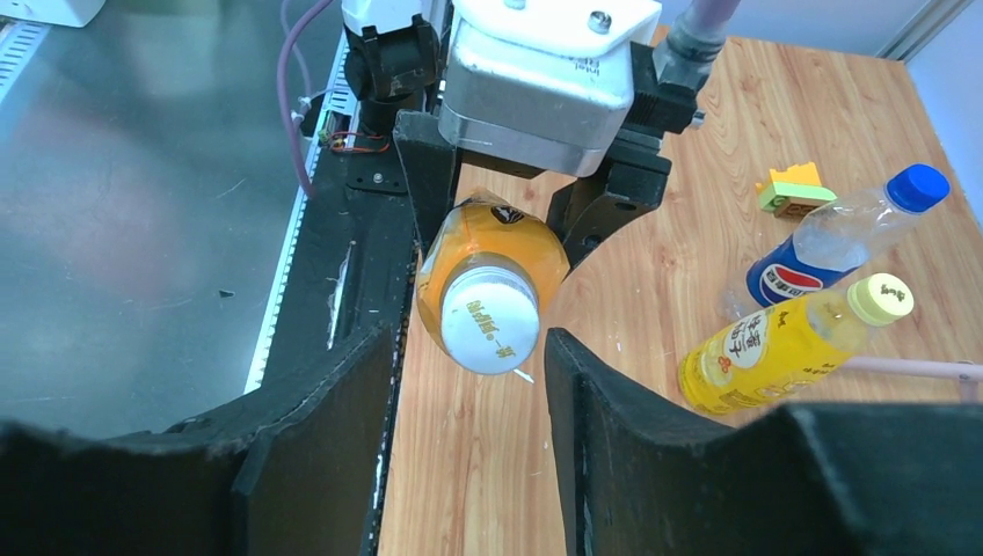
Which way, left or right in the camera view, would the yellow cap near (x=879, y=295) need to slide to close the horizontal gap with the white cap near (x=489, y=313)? left
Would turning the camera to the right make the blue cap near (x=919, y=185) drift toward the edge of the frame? no
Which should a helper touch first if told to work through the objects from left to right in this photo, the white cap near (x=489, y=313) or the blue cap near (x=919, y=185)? the white cap
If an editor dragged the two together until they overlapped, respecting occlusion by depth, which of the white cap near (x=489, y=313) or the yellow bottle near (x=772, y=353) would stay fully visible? the white cap
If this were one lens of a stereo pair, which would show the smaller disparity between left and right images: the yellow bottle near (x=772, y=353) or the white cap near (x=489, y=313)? the yellow bottle
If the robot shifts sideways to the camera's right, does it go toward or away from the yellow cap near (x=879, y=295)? toward
